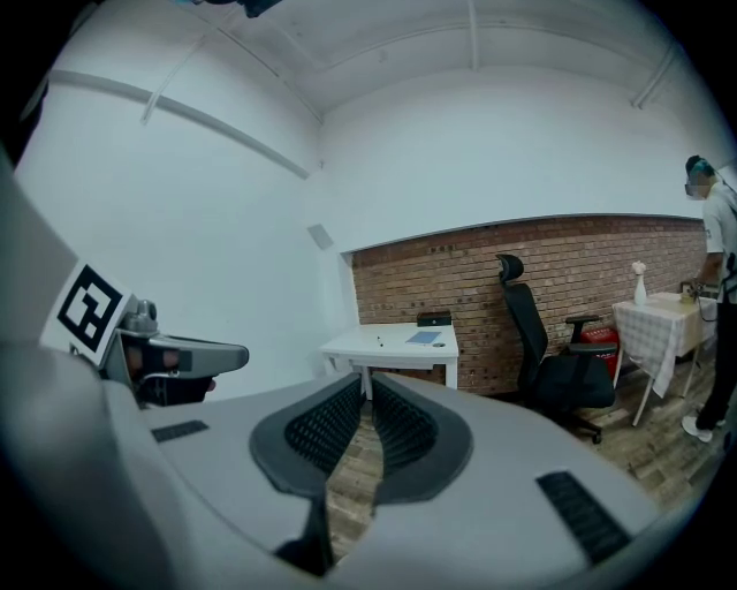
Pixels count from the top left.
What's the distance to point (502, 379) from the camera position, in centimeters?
109.2 centimeters
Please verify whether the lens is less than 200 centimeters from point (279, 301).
yes
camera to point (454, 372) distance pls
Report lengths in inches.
29.7 inches
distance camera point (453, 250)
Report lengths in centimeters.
123.6 centimeters
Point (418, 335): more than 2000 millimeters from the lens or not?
no
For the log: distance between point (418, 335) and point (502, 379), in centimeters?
88.6 centimeters
